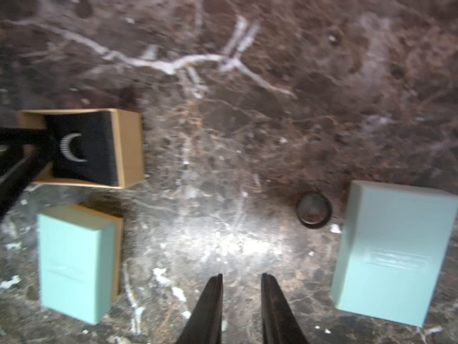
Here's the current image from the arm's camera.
**Question:** What direction, left or right, puts the gripper in line with the mint-green box near 399,224?
**Answer:** I'd say right.

**Question:** How far away does the mint-green box near 399,224 sit from the point where this was shot? (Unit: m)
**Answer:** Roughly 0.112 m from the viewpoint.

**Question:** up or down in the cam view to aim at the mint-green box near 399,224
**Answer:** It has to go up to point at the mint-green box near 399,224.

